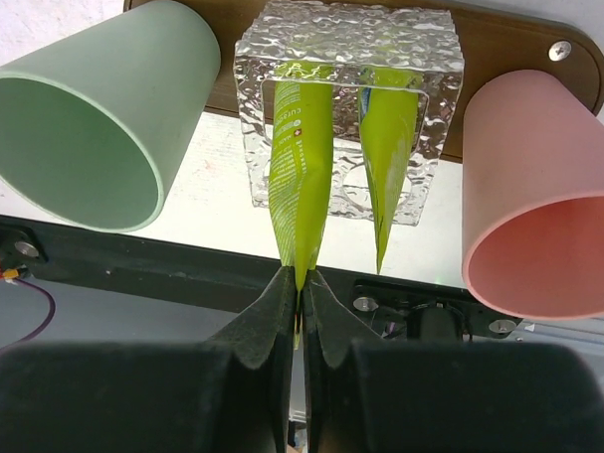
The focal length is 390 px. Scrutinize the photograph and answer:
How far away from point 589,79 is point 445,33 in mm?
111

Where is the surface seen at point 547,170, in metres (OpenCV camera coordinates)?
(0.098, -0.022, 0.154)

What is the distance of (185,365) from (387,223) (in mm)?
127

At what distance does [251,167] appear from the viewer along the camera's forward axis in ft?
0.719

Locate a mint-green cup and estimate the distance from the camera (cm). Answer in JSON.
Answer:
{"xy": [89, 138], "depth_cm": 22.3}

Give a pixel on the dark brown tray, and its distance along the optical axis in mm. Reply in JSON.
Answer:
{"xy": [506, 44], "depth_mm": 224}

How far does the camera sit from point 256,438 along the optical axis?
0.061 m

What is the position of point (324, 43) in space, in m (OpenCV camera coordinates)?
(0.011, -0.085, 0.180)

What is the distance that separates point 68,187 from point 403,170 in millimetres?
173

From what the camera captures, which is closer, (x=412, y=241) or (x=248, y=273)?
(x=412, y=241)

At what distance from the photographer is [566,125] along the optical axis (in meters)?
0.176

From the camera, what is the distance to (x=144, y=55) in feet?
0.597

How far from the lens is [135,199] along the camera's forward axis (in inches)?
8.24

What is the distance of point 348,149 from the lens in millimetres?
201

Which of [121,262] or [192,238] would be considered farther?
[121,262]

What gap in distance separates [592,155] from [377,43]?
10.3 centimetres

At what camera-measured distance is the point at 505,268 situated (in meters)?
0.209

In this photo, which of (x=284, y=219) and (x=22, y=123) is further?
(x=22, y=123)

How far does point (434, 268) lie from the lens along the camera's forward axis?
16.62 inches

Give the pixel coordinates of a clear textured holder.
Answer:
(347,49)

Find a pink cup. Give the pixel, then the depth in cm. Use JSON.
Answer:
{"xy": [546, 198], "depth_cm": 14.4}
